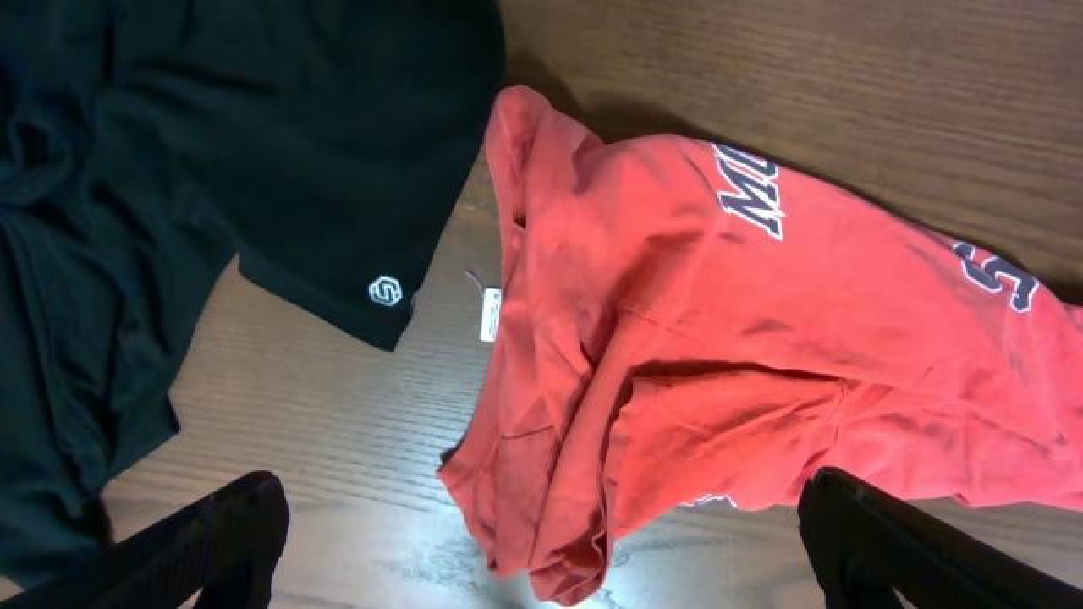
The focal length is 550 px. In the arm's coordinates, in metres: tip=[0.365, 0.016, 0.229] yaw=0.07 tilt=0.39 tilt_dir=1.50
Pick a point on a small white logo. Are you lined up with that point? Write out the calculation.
Small white logo: at (384, 290)
Where the gripper would land: (522, 341)
Error right in the picture ≈ -0.079 m
Error up in the picture ≈ 0.026 m
Picture right, in the arm's axes = (cos(yaw), sin(yaw)) = (cos(0.07), sin(0.07)) = (0.998, 0.070)
Picture up, in the arm's axes = (-sin(yaw), cos(yaw)) = (-0.070, 0.998)
Move = error right × picture right + error up × picture up = -0.079 × (0.998, 0.070) + 0.026 × (-0.070, 0.998) = (-0.081, 0.020) m
Target = tip + move = (0.365, 0.016) + (-0.081, 0.020) = (0.284, 0.036) m
Distance to move = √((-0.081)² + 0.020²) = 0.083 m
Lined up (within 0.02 m)? 0.083 ≥ 0.02, so no
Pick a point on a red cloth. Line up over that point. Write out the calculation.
Red cloth: at (757, 335)
Where the gripper would land: (522, 341)
Error right in the picture ≈ 0.133 m
Error up in the picture ≈ 0.002 m
Picture right, in the arm's axes = (cos(yaw), sin(yaw)) = (cos(0.07), sin(0.07)) = (0.998, 0.070)
Picture up, in the arm's axes = (-sin(yaw), cos(yaw)) = (-0.070, 0.998)
Move = error right × picture right + error up × picture up = 0.133 × (0.998, 0.070) + 0.002 × (-0.070, 0.998) = (0.133, 0.011) m
Target = tip + move = (0.365, 0.016) + (0.133, 0.011) = (0.498, 0.027) m
Distance to move = √(0.133² + 0.011²) = 0.133 m
Lined up to begin with (within 0.02 m)? 0.133 ≥ 0.02, so no
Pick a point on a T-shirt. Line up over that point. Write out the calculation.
T-shirt: at (258, 127)
Where the gripper would land: (522, 341)
Error right in the picture ≈ -0.146 m
Error up in the picture ≈ 0.117 m
Picture right, in the arm's axes = (cos(yaw), sin(yaw)) = (cos(0.07), sin(0.07)) = (0.998, 0.070)
Picture up, in the arm's axes = (-sin(yaw), cos(yaw)) = (-0.070, 0.998)
Move = error right × picture right + error up × picture up = -0.146 × (0.998, 0.070) + 0.117 × (-0.070, 0.998) = (-0.154, 0.107) m
Target = tip + move = (0.365, 0.016) + (-0.154, 0.107) = (0.211, 0.123) m
Distance to move = √((-0.154)² + 0.107²) = 0.188 m
Lined up to begin with (within 0.02 m)? 0.188 ≥ 0.02, so no
